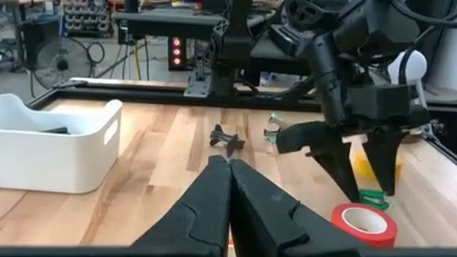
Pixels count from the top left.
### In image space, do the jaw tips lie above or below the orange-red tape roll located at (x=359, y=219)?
above

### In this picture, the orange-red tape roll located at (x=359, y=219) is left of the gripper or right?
right

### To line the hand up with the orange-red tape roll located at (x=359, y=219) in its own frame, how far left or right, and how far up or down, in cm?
right by 17.1, then down by 19.0

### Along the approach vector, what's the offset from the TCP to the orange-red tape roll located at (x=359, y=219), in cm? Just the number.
23.0

